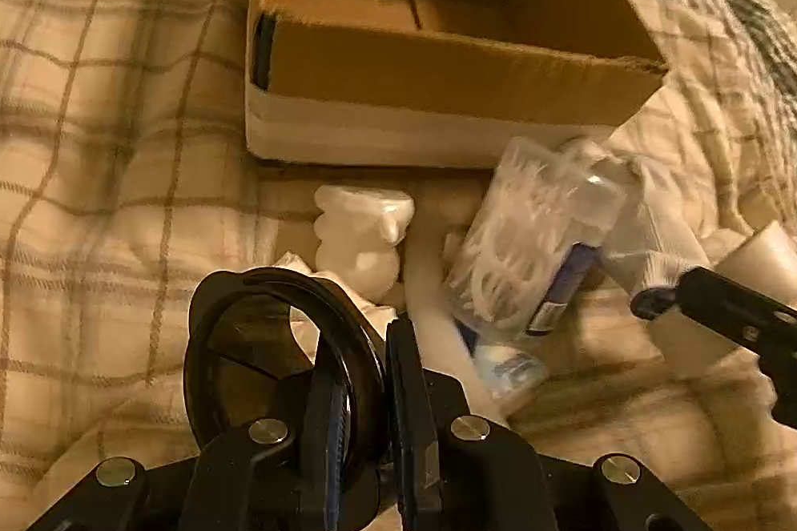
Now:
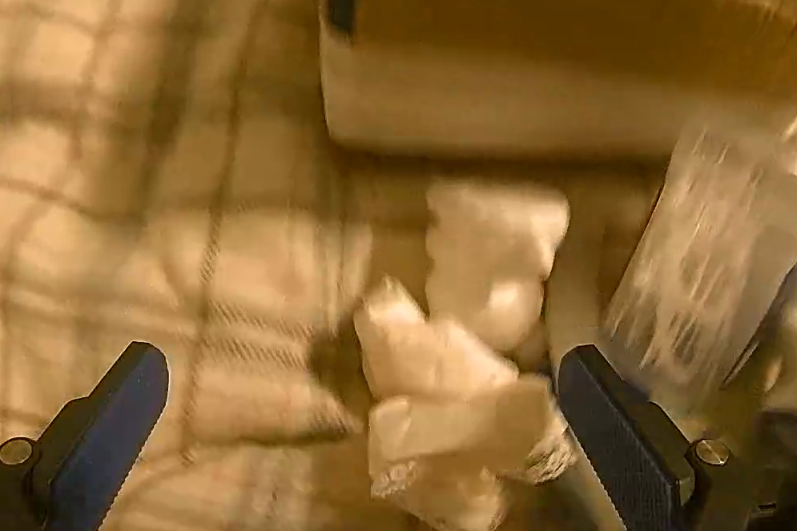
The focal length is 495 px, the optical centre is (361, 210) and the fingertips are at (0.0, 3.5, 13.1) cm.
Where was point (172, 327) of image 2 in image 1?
[140, 286]
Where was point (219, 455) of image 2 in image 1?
[175, 373]
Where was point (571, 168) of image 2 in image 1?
[425, 176]
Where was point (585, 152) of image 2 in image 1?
[430, 164]
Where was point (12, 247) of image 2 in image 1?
[9, 232]
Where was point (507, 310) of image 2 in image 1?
[369, 271]
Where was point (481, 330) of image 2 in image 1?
[353, 285]
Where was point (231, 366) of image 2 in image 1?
[184, 309]
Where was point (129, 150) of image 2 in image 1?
[98, 162]
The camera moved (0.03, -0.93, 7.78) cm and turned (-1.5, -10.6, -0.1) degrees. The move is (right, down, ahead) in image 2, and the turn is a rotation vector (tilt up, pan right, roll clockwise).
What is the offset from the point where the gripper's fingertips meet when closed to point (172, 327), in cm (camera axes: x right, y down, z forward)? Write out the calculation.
Match in image 1: (140, 286)
Lens distortion: too large to triangulate
Depth by eye ≈ 15.1 cm
Right of the camera ≈ -6.2 cm
Down from the camera ≈ 3.8 cm
Offset = (right, down, depth) - fingertips = (-6.2, 3.8, 15.1) - (0.0, 3.5, 13.1) = (-6.2, 0.3, 2.0) cm
Would the fingertips close on that exact spot? no
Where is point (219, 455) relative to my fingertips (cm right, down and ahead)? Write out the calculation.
Match in image 1: (175, 373)
Lens distortion: too large to triangulate
Depth by eye ≈ 13.7 cm
Right of the camera ≈ -4.5 cm
Down from the camera ≈ 7.7 cm
Offset = (right, down, depth) - fingertips = (-4.5, 7.7, 13.7) - (0.0, 3.5, 13.1) = (-4.5, 4.2, 0.6) cm
Would the fingertips close on that exact spot? no
